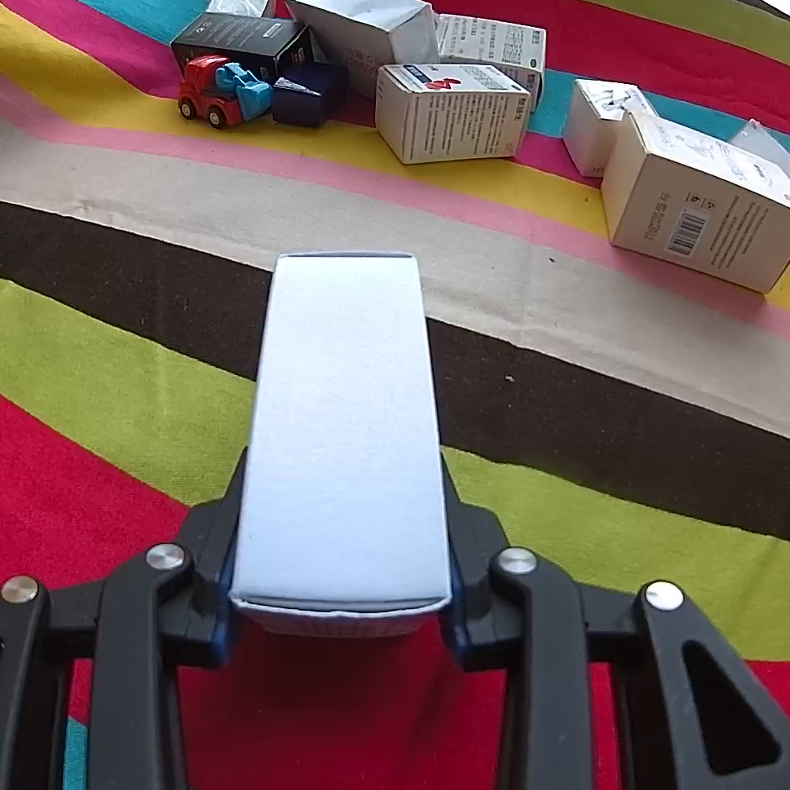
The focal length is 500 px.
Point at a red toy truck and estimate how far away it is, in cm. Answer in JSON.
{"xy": [198, 94], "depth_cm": 22.4}
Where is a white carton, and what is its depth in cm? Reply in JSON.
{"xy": [343, 547], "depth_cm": 8.7}
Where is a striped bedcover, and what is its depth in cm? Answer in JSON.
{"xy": [44, 437], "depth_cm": 12.1}
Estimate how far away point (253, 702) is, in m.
0.084
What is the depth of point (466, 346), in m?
0.147
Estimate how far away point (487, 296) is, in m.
0.162
